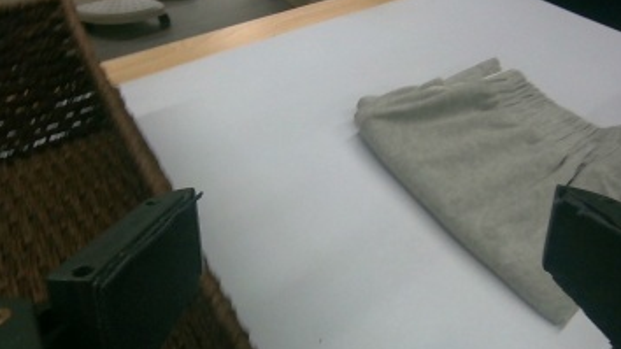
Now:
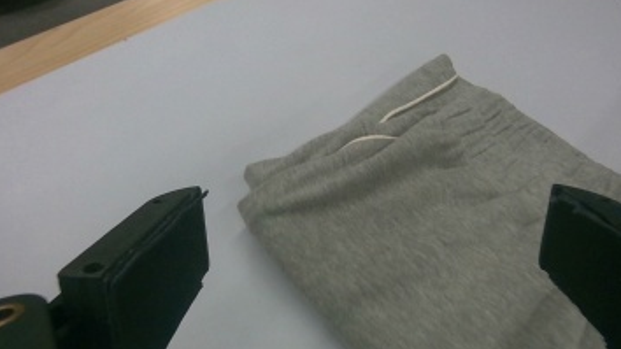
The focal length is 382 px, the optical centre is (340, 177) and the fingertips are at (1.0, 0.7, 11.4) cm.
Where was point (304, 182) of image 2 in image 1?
[397, 103]
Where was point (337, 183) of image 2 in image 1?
[417, 105]
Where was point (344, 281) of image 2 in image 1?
[416, 155]
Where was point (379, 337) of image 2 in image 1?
[434, 183]
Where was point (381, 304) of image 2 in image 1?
[437, 168]
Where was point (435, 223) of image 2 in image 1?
[475, 135]
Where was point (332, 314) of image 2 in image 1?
[406, 171]
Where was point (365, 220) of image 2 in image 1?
[431, 130]
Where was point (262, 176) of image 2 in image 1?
[371, 101]
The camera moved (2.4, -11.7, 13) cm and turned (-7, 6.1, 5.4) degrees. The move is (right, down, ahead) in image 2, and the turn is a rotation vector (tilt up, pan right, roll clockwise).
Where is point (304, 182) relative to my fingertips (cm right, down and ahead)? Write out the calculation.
Same point in image 1: (397, 103)
Lens distortion: small
Without the rotation = (397, 103) rotated by (7, -6.1, -5.4) degrees = (348, 51)
Parallax in y = 51 − 182 = -131 px
Pixels from centre = 51 − 177 = -126 px
Depth = (focal length × move down − pixels from centre × move ahead) ÷ parallax = (382 × (-11.7) − (-126) × 13) ÷ (-131) = (-4469.4 − (-1638)) ÷ (-131) = -2831.4 ÷ (-131) = 21.6 cm
Right of the camera = (x − centre x) × depth ÷ focal length = (304 − 340) × 21.6 ÷ 382 = -2.0 cm
Down from the camera = (y − centre y) × depth ÷ focal length = (182 − 177) × 21.6 ÷ 382 = 0.3 cm
From the fingertips = (right, down, depth) − fingertips = (-2.0, 0.3, 21.6) − (1.0, 0.7, 11.4) = (-3.0, -0.4, 10.2) cm
Between the fingers? no
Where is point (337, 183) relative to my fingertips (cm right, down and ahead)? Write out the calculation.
Same point in image 1: (417, 105)
Lens distortion: small
Without the rotation = (417, 105) rotated by (7, -6.1, -5.4) degrees = (368, 52)
Parallax in y = 52 − 183 = -131 px
Pixels from centre = 52 − 177 = -125 px
Depth = (focal length × move down − pixels from centre × move ahead) ÷ parallax = (382 × (-11.7) − (-125) × 13) ÷ (-131) = (-4469.4 − (-1625)) ÷ (-131) = -2844.4 ÷ (-131) = 21.7 cm
Right of the camera = (x − centre x) × depth ÷ focal length = (337 − 340) × 21.7 ÷ 382 = -0.2 cm
Down from the camera = (y − centre y) × depth ÷ focal length = (183 − 177) × 21.7 ÷ 382 = 0.3 cm
From the fingertips = (right, down, depth) − fingertips = (-0.2, 0.3, 21.7) − (1.0, 0.7, 11.4) = (-1.2, -0.4, 10.3) cm
Between the fingers? no
